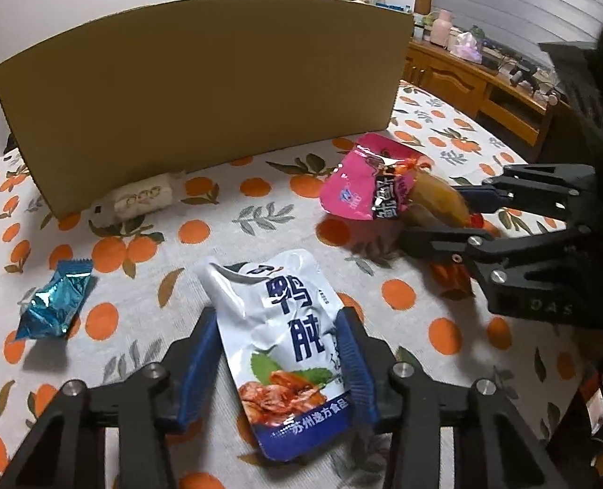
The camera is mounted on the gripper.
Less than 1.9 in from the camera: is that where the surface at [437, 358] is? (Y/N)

N

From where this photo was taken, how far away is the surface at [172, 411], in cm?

6.1 cm

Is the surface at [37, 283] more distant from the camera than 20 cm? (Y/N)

N

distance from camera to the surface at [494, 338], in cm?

12.8 cm

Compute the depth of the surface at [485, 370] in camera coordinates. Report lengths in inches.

4.5 in

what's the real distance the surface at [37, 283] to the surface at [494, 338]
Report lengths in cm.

26.8 cm

